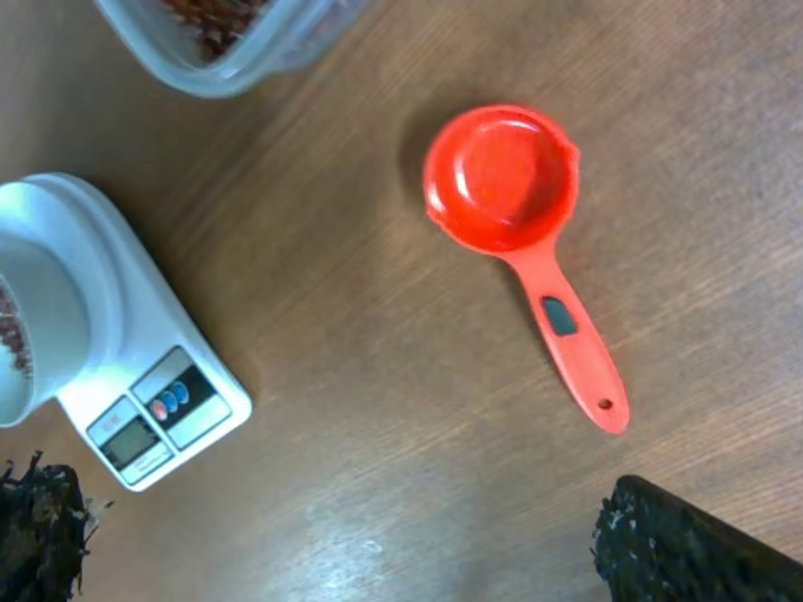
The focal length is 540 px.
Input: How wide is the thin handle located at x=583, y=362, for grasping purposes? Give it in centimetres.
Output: about 2.1cm
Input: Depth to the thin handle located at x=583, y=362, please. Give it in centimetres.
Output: about 23.9cm
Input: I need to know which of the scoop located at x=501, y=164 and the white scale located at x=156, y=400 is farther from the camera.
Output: the white scale
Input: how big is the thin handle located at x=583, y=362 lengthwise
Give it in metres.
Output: about 0.093m
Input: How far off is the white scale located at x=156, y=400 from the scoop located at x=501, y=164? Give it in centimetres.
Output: about 26.5cm
